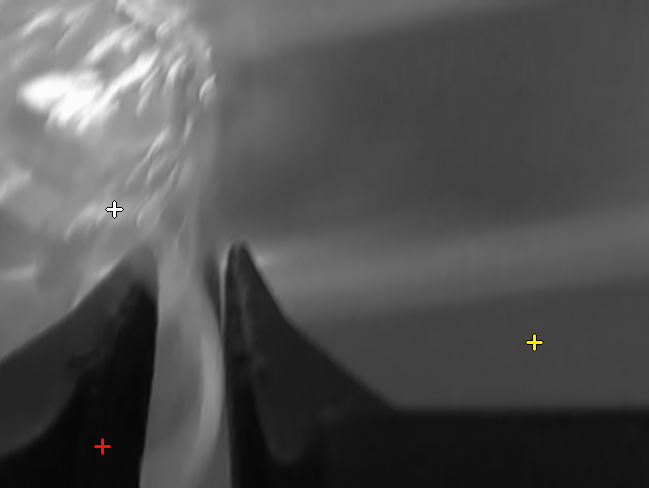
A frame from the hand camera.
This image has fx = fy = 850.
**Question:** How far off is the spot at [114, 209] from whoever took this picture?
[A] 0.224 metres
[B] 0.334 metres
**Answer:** [A] 0.224 metres

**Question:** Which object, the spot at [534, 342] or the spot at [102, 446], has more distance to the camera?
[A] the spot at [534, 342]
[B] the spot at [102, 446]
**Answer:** [A] the spot at [534, 342]

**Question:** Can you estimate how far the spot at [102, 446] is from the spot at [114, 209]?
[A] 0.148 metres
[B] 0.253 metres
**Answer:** [A] 0.148 metres

